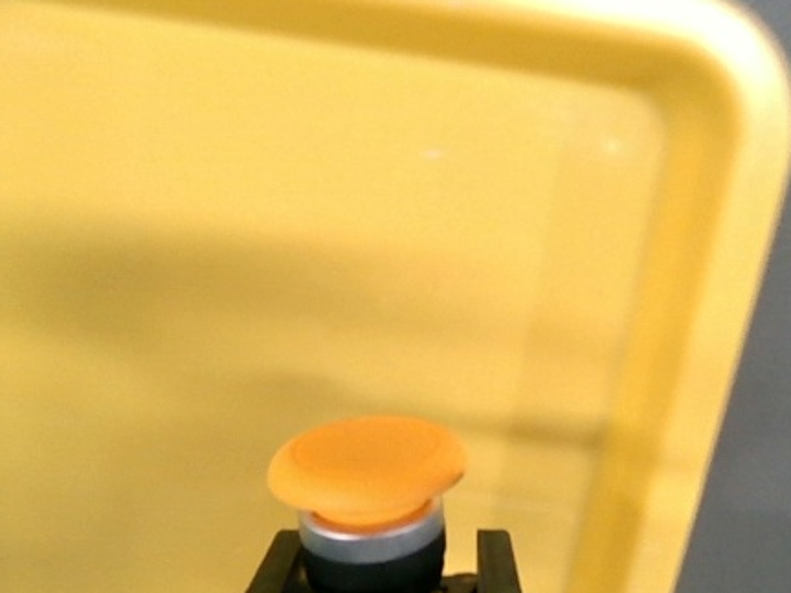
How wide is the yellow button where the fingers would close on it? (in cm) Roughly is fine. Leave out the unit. 4
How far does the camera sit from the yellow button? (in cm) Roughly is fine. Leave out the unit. 14
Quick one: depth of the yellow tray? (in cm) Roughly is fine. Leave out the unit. 22
